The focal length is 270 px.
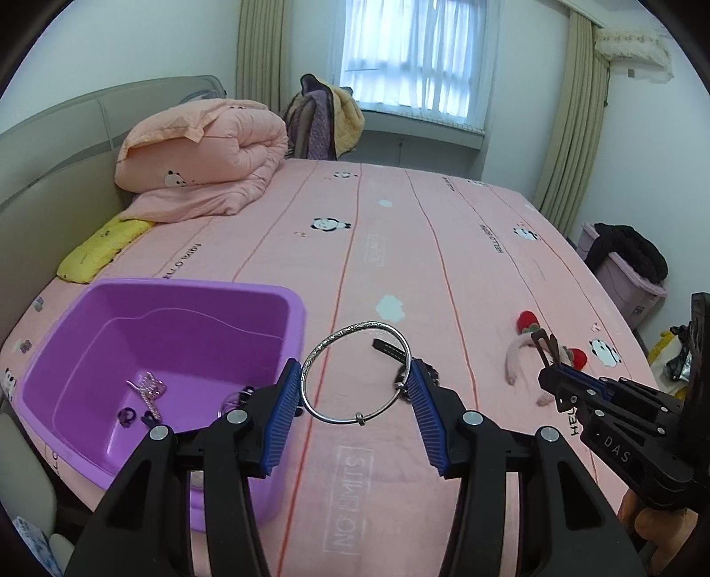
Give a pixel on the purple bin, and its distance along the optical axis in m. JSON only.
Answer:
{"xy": [199, 286], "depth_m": 0.290}

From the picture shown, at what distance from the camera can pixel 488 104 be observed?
1.803 meters

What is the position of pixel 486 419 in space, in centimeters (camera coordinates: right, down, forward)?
(4.3, 4.0, 7.5)

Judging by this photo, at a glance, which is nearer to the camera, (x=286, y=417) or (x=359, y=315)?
(x=286, y=417)

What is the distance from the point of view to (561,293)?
24.84 inches

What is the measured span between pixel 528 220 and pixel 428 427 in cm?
127.4

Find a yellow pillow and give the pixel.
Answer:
(102, 250)

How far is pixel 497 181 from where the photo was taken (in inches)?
83.32

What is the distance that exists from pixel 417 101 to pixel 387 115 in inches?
21.36

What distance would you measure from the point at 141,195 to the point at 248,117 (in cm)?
52.3

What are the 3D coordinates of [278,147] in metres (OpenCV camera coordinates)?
(-0.390, -0.755, 1.191)

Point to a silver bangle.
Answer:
[360,420]

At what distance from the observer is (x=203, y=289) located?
0.957 feet

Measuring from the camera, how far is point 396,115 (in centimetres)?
204.4

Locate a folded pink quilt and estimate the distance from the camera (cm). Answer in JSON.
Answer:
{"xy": [199, 150], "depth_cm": 71.1}

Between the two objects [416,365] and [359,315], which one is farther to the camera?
[359,315]

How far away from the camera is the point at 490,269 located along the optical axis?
2.293 ft

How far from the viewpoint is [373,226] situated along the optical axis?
2.755ft

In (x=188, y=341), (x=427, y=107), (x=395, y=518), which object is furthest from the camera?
(x=427, y=107)

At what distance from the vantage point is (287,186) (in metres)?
1.116

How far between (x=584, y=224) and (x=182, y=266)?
7.177 ft
